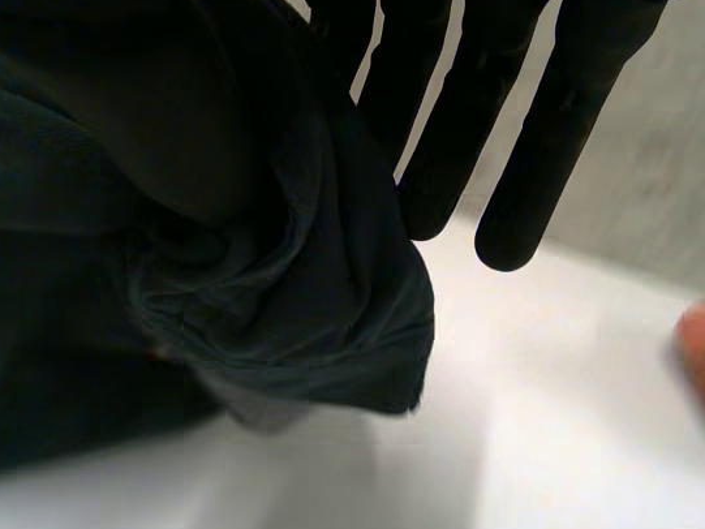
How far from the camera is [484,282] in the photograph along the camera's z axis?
49.2cm

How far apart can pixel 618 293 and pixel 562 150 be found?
485 millimetres

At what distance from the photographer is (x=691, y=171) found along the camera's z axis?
59.4cm

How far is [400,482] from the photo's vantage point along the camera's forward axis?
0.239 m

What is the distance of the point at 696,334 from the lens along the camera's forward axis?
376mm

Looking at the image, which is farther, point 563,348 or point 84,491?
point 563,348

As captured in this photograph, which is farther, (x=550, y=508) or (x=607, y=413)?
(x=607, y=413)

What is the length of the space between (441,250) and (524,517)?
339 mm

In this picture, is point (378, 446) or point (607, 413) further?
point (607, 413)

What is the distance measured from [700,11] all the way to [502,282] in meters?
0.362

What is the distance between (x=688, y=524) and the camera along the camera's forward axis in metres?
0.256

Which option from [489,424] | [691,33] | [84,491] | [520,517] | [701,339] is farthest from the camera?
[691,33]

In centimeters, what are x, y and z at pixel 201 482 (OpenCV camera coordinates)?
(-6.2, 9.0, 21.2)

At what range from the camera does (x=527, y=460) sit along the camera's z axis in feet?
0.896

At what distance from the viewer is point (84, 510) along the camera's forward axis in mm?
188

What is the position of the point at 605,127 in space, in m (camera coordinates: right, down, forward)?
(0.300, -0.163, 0.605)

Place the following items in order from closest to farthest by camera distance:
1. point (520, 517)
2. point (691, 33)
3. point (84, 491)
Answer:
point (84, 491)
point (520, 517)
point (691, 33)

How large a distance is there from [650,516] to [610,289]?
0.333 m

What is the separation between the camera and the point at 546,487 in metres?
0.258

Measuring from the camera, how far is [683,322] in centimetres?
40.3

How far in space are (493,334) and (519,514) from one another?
172 millimetres

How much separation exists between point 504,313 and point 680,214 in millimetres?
336

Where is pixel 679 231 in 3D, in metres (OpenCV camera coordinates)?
(0.397, -0.040, 0.622)
